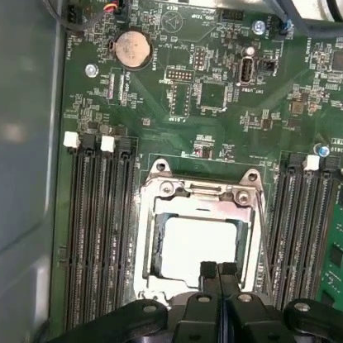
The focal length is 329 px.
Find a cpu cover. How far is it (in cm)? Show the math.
Position in the image: (203, 191)
Opposite edges: (136, 230), (265, 234)
Size in pixels = sqrt((265 - 136)^2 + (234 - 230)^2) = 129 px
Real size ≈ 7.9 cm
Depth = focal length * real size / size in pixels = 329 * 7.9 / 129 = 20.1 cm
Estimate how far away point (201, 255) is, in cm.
19.8
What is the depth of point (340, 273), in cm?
18.4
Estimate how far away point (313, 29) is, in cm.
17.7
